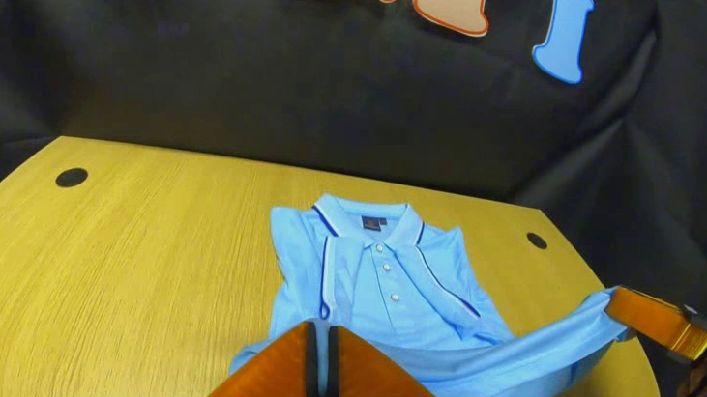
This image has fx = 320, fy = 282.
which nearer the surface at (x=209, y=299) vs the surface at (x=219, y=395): The surface at (x=219, y=395)
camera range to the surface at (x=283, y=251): 318 mm
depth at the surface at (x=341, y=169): 530 mm
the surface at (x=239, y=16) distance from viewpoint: 333 mm
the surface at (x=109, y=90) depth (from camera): 347 mm
